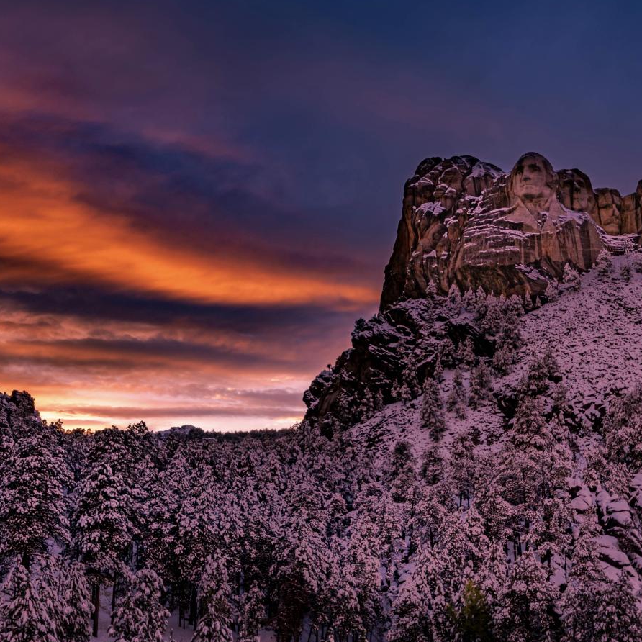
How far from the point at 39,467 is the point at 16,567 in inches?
558

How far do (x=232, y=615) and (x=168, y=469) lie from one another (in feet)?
73.5

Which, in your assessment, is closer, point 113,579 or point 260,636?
point 113,579

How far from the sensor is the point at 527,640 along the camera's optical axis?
173 ft

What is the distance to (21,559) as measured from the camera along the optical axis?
4830 cm

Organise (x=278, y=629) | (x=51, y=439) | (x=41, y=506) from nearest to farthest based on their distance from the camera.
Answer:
(x=41, y=506), (x=278, y=629), (x=51, y=439)

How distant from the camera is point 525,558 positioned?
56071 mm

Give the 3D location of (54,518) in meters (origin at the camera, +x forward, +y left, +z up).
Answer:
(49.74, 20.64, -15.30)

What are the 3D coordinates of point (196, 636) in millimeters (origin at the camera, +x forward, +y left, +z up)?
(45260, 8793, -22226)

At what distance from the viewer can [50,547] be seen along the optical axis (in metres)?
66.6

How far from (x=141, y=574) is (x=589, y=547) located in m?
42.0

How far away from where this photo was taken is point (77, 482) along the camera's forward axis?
74.8 meters

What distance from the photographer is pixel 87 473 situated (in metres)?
58.4

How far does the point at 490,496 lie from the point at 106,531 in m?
44.1

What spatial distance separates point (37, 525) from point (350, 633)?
3338 cm

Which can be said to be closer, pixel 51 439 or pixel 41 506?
pixel 41 506

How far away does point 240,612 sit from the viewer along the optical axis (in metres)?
61.5

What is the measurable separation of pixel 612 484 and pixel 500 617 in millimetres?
29330

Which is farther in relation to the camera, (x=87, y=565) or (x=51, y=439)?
(x=51, y=439)

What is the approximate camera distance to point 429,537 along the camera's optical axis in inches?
3102

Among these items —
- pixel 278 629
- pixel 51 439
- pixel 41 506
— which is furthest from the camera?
pixel 51 439

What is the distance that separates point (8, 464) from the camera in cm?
5489

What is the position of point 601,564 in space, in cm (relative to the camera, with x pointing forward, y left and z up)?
(6221, -2710, -2357)
